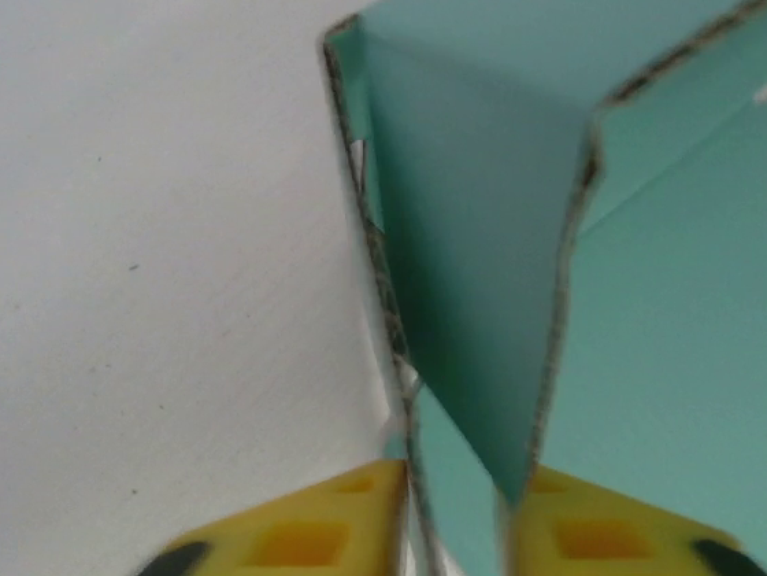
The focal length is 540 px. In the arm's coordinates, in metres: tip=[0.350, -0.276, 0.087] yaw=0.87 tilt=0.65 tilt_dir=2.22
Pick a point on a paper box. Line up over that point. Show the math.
Paper box: at (681, 302)
Spot straight below the gripper: (405, 445)
Offset right in the picture: about 0.082 m
Offset up in the picture: about 0.041 m
Picture right, in the arm's axes = (cos(yaw), sin(yaw)) = (cos(0.87), sin(0.87)) = (0.645, 0.764)
Picture up, in the arm's axes = (-sin(yaw), cos(yaw)) = (-0.764, 0.645)
Move = offset right * picture right + offset up * picture up = 0.082 * (0.645, 0.764) + 0.041 * (-0.764, 0.645) = (0.022, 0.089) m
Target = tip + move = (0.350, -0.276) + (0.022, 0.089) = (0.372, -0.187) m
Length of the move = sqrt(0.022^2 + 0.089^2) = 0.092 m
Already lined up (within 0.02 m)? 0.092 >= 0.02, so no
